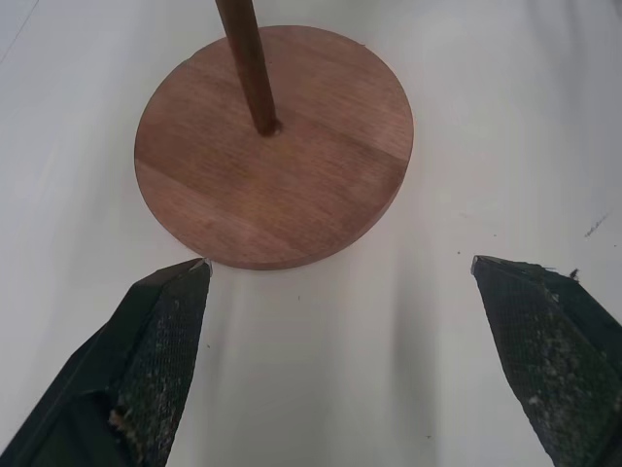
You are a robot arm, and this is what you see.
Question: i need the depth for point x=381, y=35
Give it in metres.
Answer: 0.231 m

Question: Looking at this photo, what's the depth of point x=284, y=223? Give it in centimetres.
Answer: 17.9 cm

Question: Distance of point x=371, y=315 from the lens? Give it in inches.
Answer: 6.8 in

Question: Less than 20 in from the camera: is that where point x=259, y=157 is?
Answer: Yes

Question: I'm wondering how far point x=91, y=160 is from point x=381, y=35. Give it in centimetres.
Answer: 18.8 cm

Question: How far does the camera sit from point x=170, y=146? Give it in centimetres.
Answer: 19.9 cm

